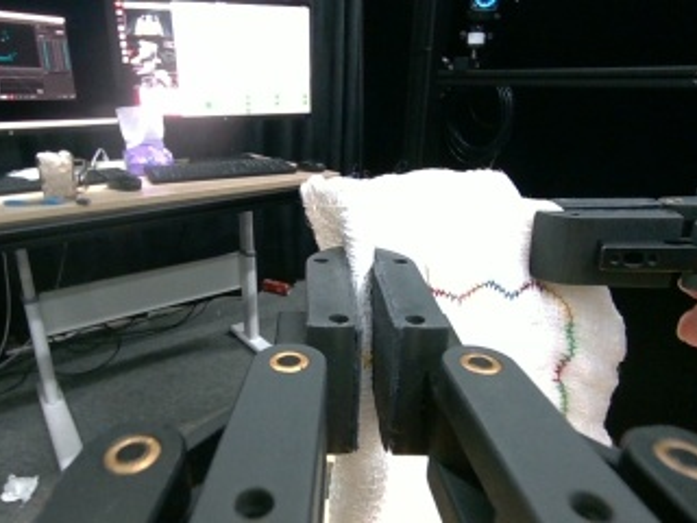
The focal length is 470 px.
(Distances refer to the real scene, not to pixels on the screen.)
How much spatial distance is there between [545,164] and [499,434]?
1367 mm

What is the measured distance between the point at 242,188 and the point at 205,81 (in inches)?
18.23

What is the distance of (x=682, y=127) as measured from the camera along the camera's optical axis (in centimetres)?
103.4

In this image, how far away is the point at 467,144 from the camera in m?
1.47

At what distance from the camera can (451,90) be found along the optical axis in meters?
1.44

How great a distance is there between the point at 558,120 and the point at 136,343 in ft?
5.53

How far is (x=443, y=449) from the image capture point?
74mm

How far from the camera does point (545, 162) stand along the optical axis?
1.30 metres

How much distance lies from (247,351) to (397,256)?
5.992ft

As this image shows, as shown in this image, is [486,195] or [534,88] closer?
[486,195]

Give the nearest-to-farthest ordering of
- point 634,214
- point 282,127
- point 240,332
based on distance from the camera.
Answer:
point 634,214 < point 240,332 < point 282,127

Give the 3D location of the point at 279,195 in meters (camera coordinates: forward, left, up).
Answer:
(1.242, 0.184, 0.175)

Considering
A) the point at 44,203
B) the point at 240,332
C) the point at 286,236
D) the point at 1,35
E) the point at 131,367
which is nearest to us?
the point at 44,203

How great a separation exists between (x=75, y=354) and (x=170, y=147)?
896 mm

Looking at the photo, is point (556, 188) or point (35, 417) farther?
point (35, 417)

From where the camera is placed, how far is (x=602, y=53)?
112.6cm

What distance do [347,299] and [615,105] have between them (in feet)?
4.13

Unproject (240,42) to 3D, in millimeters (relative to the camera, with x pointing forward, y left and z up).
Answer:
(1485, 347, 700)

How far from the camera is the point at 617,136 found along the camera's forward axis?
1.14 metres

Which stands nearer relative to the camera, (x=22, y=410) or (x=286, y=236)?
(x=22, y=410)

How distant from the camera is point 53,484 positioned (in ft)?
3.87

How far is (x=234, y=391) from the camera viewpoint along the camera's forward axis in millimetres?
1615

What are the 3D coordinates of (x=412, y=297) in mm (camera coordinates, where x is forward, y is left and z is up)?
(89, -12, -7)
